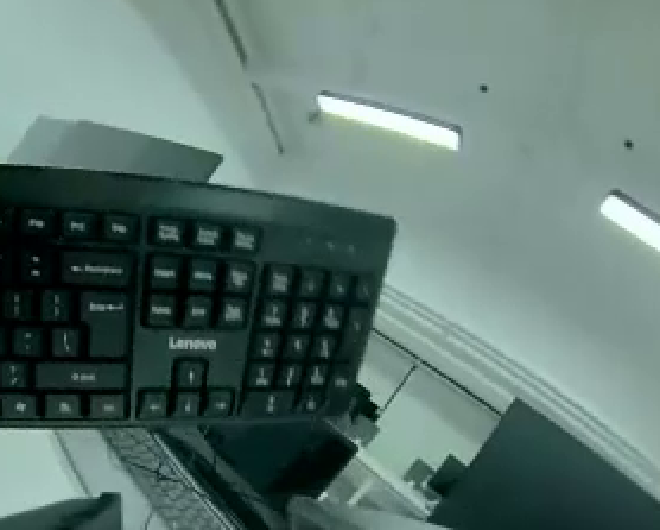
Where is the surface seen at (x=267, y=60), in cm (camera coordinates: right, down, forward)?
(-55.8, -223.7, 373.6)

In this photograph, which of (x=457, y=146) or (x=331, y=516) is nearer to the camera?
(x=331, y=516)

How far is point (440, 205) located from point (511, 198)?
68.3cm

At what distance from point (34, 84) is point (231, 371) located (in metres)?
2.976

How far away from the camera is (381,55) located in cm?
303.4

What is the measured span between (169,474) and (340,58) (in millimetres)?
3596

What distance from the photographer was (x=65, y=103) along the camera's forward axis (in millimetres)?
2169

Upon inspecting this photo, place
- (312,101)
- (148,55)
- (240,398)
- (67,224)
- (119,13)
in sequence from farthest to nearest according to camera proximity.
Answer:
(312,101), (148,55), (119,13), (240,398), (67,224)

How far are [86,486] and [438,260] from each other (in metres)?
3.513

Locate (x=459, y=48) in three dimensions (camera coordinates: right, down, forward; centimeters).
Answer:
(104.3, -160.9, 267.7)

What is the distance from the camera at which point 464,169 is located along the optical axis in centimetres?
348.8

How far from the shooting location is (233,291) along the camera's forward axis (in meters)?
0.177

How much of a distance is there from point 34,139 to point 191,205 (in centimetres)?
140.6

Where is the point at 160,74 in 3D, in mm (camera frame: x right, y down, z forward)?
(-1387, -1772, 2847)

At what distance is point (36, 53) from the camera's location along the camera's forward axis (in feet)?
6.045

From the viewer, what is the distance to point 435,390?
342.9cm

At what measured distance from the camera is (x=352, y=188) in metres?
4.117

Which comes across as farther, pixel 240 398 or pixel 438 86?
pixel 438 86

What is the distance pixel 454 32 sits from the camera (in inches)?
102.64

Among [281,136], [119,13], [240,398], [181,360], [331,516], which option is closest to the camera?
[331,516]

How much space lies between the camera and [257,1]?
3102 mm

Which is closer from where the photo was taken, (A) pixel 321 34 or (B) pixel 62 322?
(B) pixel 62 322

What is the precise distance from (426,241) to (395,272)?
429 mm
